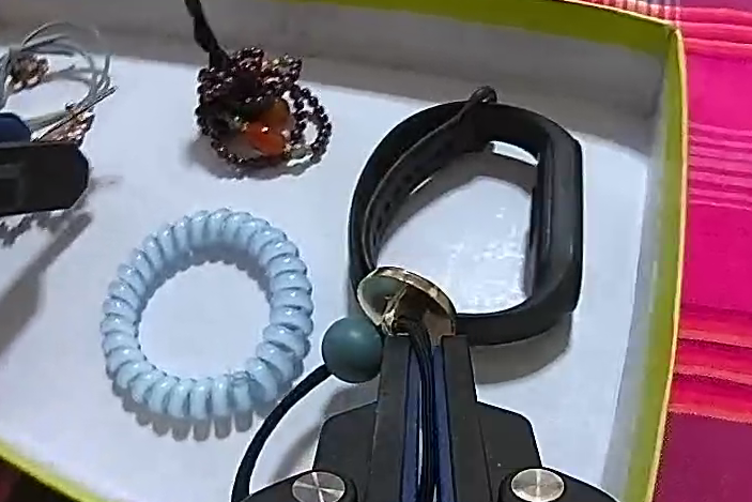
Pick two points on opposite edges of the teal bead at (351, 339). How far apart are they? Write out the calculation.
Physical size ≈ 1.3 cm
Opposite edges: (351, 316), (351, 381)
Size in pixels = 381 - 316 = 65 px
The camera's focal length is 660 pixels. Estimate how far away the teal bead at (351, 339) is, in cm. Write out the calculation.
Depth = focal length · physical size / size in pixels = 660 · 1.3 / 65 = 13.2 cm
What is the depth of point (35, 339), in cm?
14.7
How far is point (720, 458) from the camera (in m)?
0.123
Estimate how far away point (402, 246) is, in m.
0.161
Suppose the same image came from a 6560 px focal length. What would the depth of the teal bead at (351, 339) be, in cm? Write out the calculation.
Depth = focal length · physical size / size in pixels = 6560 · 1.3 / 65 = 131.2 cm
